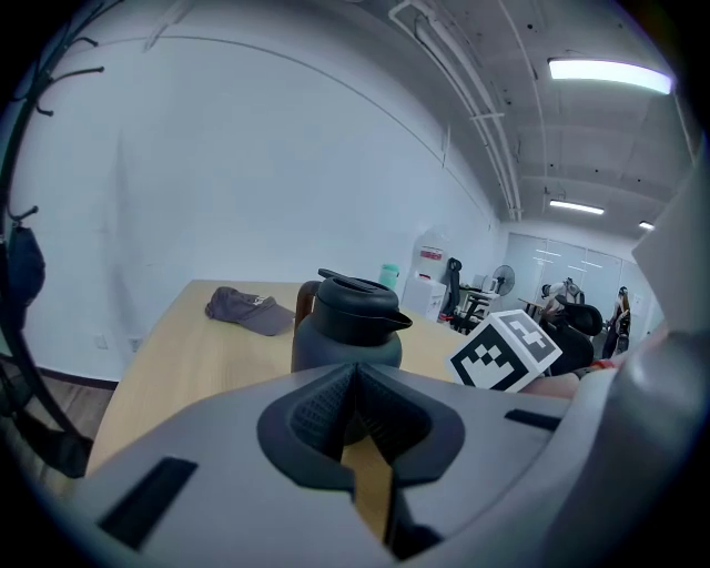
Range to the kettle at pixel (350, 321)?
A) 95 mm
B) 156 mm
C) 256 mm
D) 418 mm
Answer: B
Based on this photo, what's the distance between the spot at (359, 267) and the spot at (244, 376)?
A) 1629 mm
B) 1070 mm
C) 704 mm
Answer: B
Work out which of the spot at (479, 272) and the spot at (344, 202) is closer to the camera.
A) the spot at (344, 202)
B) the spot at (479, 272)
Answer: A
